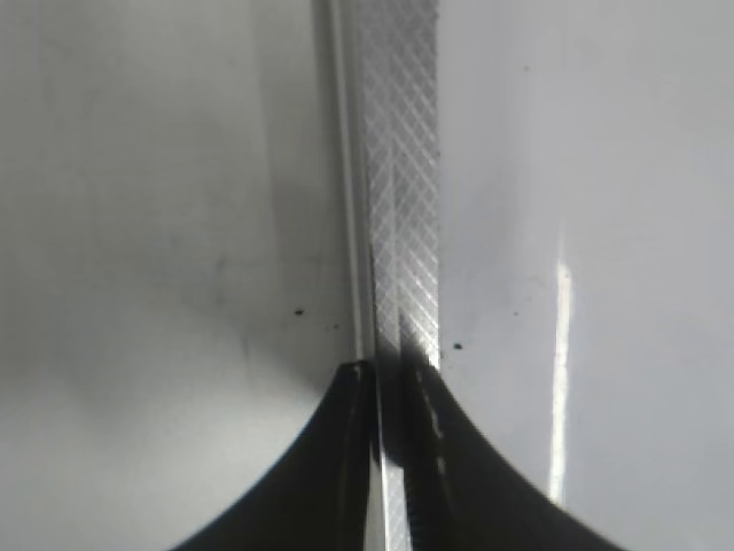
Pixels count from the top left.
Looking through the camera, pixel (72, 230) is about 9.6 cm away.
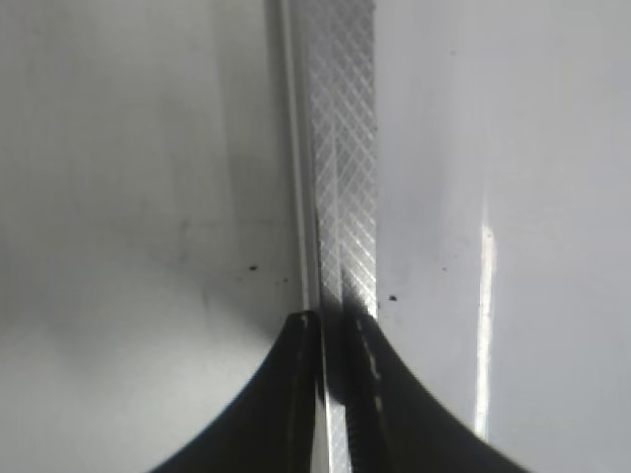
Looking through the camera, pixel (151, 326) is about 11.2 cm away.
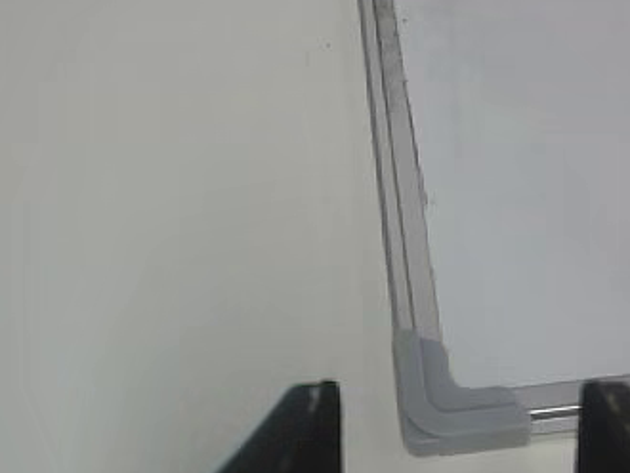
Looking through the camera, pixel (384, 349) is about 38.5 cm away.
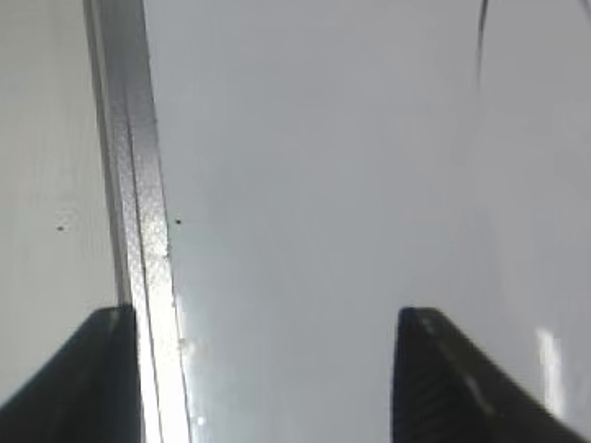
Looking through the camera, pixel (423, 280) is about 33.9 cm away.
